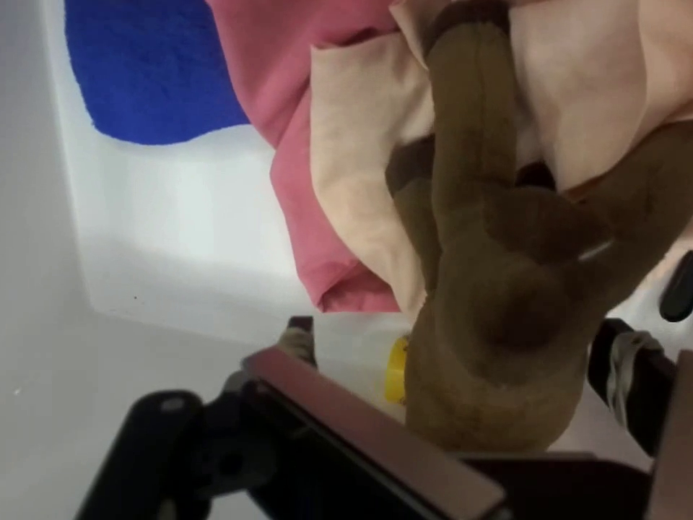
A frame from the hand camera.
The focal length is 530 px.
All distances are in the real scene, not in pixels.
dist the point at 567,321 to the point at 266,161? ~189mm.
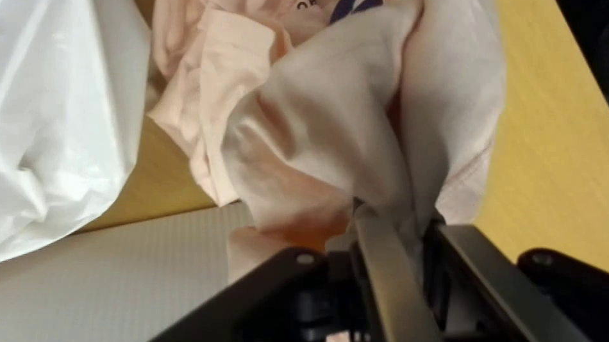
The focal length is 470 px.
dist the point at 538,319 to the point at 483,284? ~17mm.
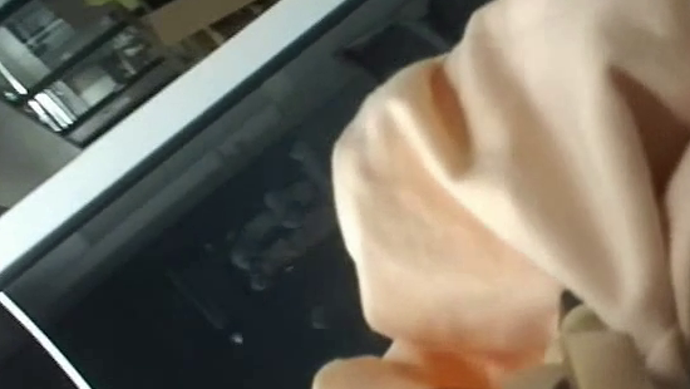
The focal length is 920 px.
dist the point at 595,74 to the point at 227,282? ~2936mm.
